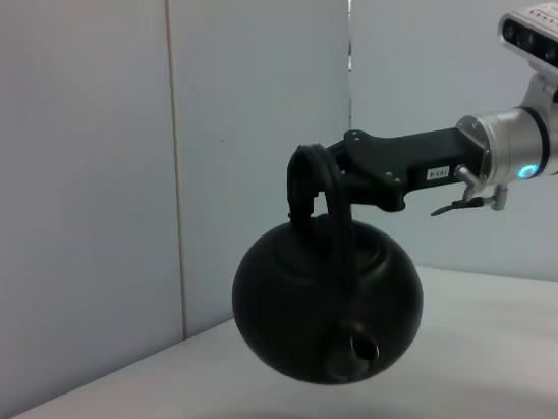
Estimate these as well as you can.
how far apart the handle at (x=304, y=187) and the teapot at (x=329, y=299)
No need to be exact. Somewhere around 8 cm.
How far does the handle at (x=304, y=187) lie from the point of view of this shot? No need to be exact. Close to 41 cm.
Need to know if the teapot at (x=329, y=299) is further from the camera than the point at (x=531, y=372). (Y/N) N
